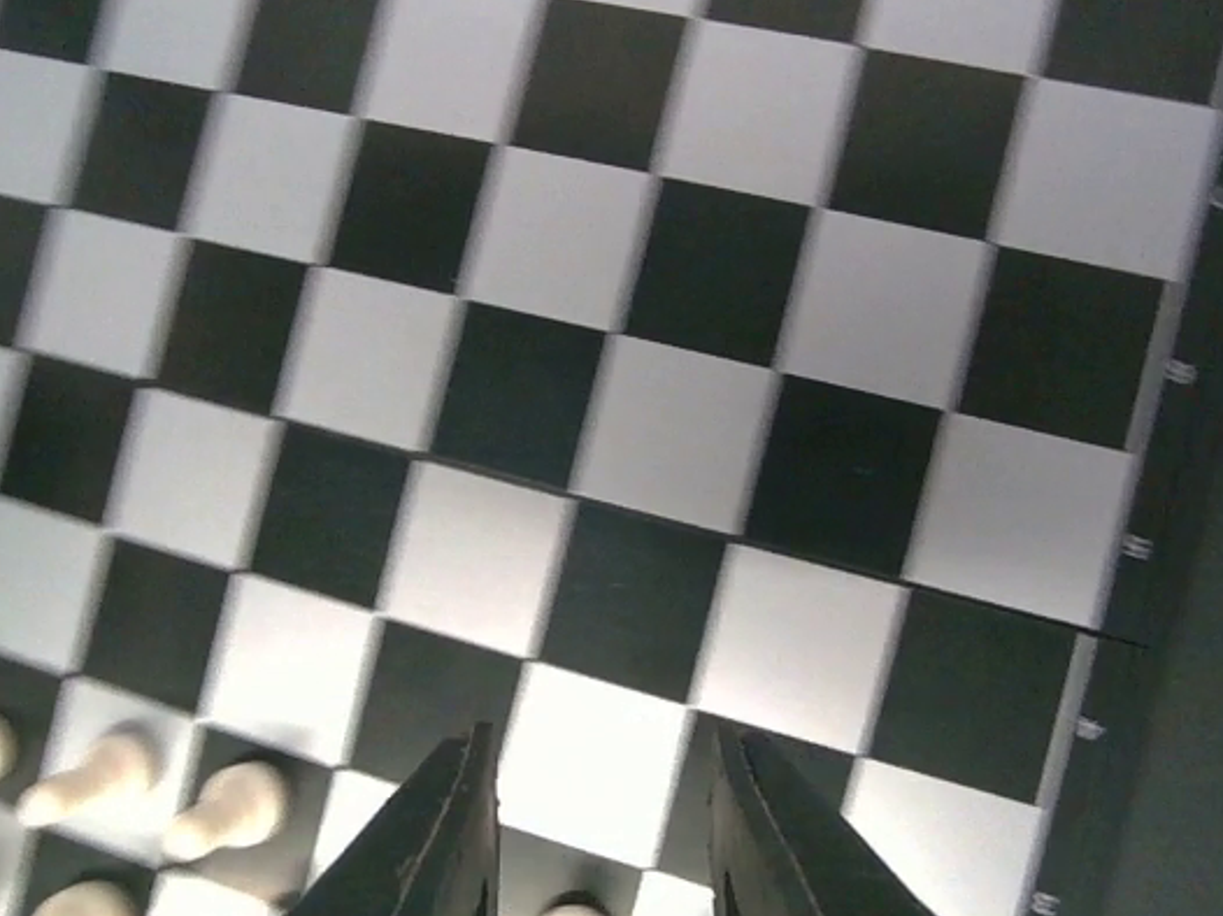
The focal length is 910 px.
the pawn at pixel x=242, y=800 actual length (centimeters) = 2.3
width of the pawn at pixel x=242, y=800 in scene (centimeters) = 1.4
